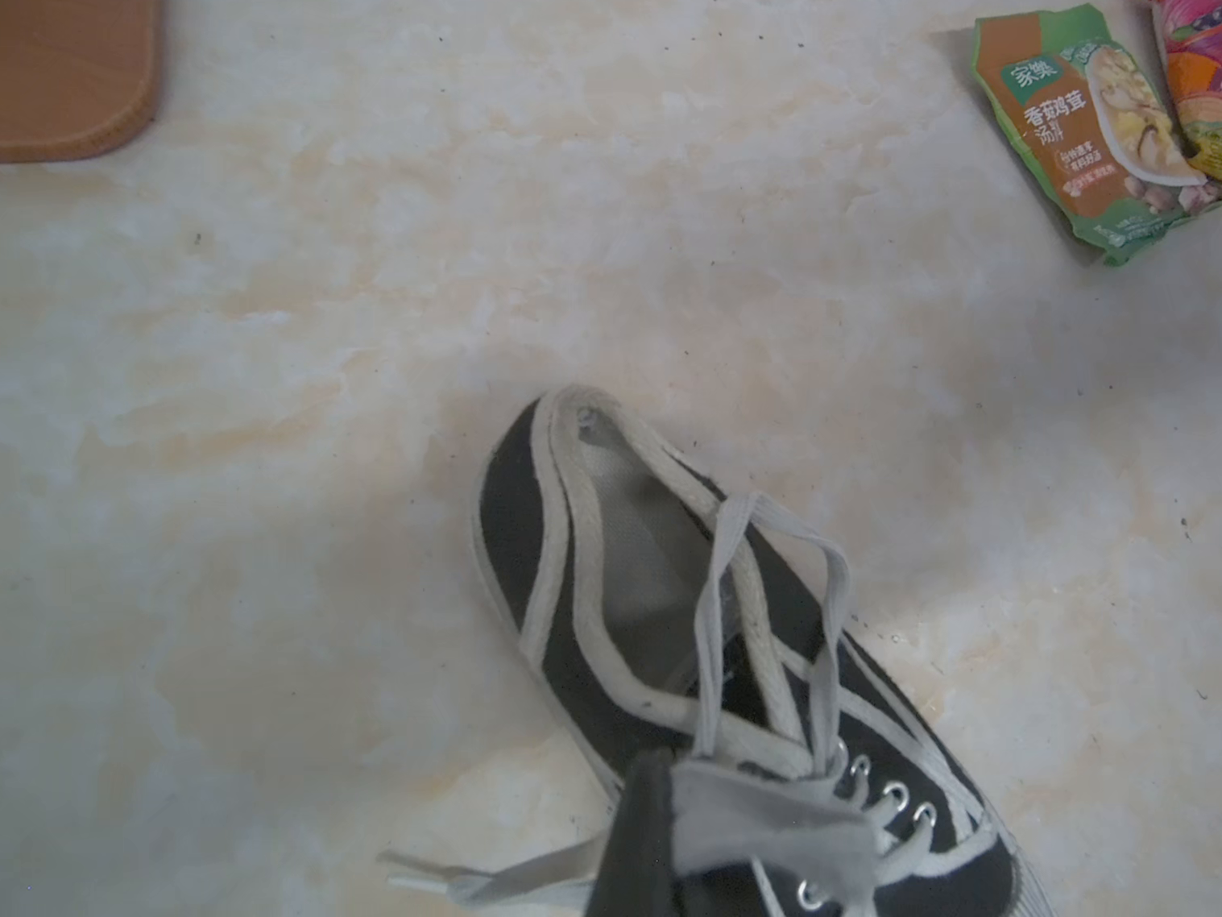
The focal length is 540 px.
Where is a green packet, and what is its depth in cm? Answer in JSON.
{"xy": [1082, 116], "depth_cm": 29.6}
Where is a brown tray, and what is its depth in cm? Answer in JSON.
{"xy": [13, 42], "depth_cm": 20.1}
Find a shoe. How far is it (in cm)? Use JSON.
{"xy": [727, 629], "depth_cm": 13.0}
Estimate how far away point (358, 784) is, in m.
0.168
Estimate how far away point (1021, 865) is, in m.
0.198
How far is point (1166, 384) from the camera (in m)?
0.274
